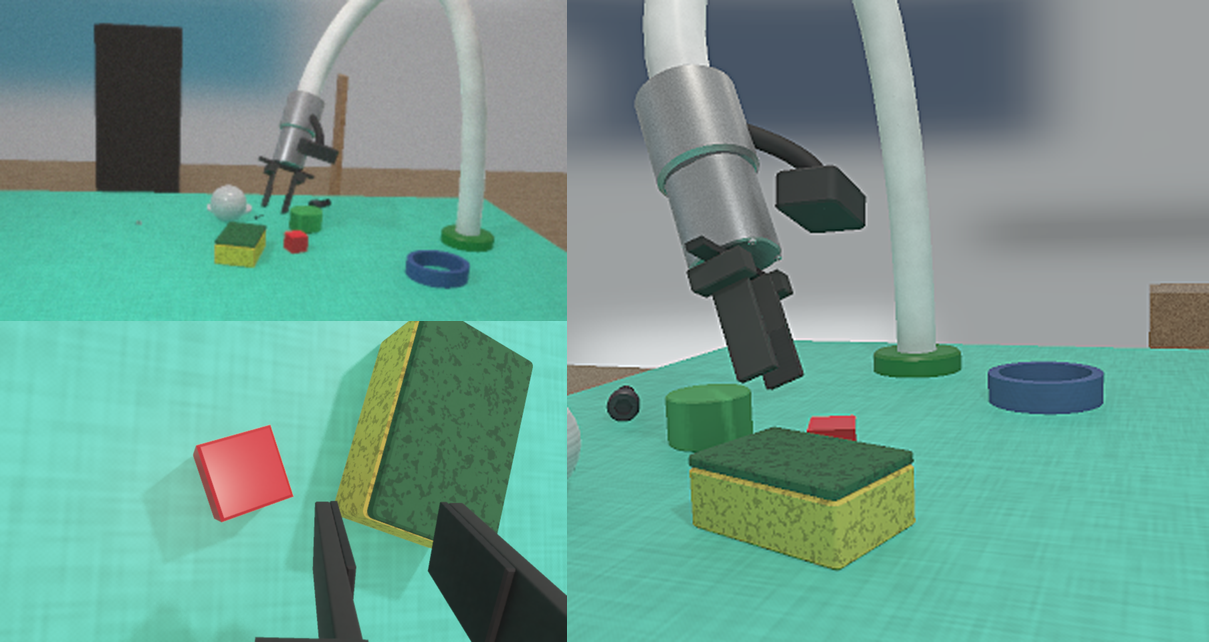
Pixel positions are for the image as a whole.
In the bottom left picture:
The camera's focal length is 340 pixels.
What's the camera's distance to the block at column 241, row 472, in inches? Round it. roughly 5 inches
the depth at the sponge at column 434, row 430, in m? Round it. roughly 0.14 metres
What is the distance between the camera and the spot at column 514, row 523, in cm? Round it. roughly 20 centimetres
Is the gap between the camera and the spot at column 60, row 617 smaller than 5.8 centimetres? no
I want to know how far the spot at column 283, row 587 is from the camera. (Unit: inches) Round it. roughly 6 inches
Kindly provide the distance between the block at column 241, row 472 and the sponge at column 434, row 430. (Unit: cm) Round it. roughly 8 centimetres
